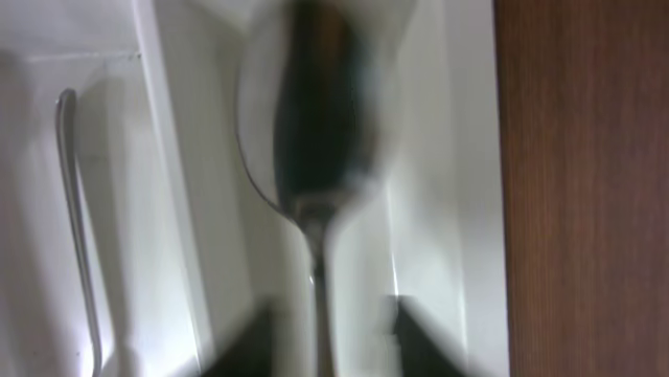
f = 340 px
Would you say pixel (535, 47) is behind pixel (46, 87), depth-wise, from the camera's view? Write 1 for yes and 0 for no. 1
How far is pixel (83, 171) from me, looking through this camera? Approximately 0.148 m.
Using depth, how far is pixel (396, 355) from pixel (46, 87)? Approximately 0.170 m.
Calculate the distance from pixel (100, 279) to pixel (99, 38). Approximately 0.104 m.
